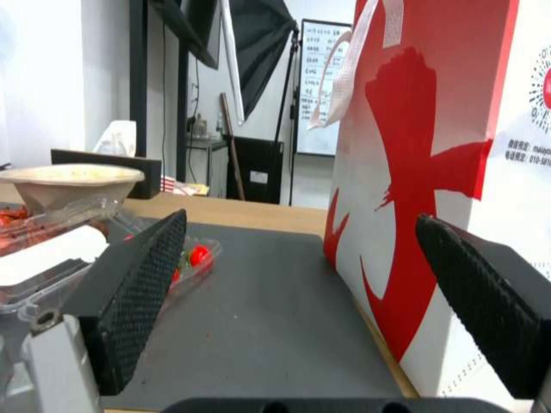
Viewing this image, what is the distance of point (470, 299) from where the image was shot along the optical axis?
9.2cm

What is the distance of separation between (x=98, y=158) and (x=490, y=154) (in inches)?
29.76

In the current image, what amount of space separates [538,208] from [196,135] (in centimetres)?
189.5

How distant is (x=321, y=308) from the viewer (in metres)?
0.344

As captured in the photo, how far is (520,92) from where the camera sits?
185 mm

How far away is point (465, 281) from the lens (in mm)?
94

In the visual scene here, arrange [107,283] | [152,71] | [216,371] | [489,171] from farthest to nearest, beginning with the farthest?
[152,71] > [216,371] > [489,171] > [107,283]

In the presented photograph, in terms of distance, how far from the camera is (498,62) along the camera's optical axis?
179 mm

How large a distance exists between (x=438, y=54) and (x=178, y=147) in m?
1.359

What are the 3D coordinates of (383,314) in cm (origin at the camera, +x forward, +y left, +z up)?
(29.2, -11.2, -8.5)

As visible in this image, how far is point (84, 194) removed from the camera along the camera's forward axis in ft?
1.534

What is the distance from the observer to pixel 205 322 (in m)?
0.296

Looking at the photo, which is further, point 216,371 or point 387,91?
point 387,91

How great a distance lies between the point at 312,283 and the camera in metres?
0.400

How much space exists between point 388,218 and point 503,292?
8.33 inches

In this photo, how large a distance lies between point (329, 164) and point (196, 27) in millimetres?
1894

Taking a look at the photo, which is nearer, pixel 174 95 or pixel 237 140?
pixel 174 95

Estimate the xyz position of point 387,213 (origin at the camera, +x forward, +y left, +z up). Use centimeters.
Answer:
(28.6, -11.4, -0.5)

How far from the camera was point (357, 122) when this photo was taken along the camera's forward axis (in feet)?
1.176

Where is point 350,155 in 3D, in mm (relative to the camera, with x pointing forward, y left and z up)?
(379, -100, 52)

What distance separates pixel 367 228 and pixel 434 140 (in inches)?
4.75

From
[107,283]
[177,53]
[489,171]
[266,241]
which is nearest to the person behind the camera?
[107,283]

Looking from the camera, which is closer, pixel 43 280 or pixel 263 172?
pixel 43 280
